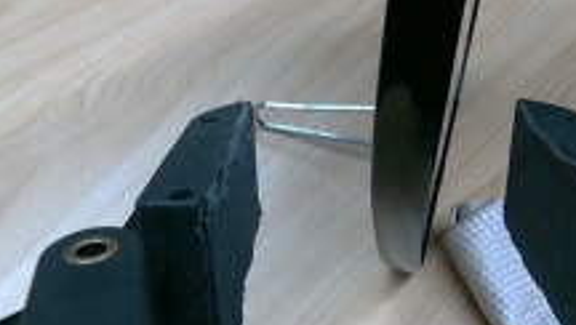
1. What is the range offset of the spot at <70, 73> behind the spot at <350, 219>? A rough figure will do.
4 cm.
2. What is the range offset of the spot at <297, 30> behind the spot at <262, 131>? A rough figure will do.
5 cm.
3. What is the range offset of the spot at <486, 169> behind the spot at <22, 211>? A rough figure will do.
4 cm.
4. Need depth of the spot at <516, 97> from the camera. A rough figure will do.
29 cm.
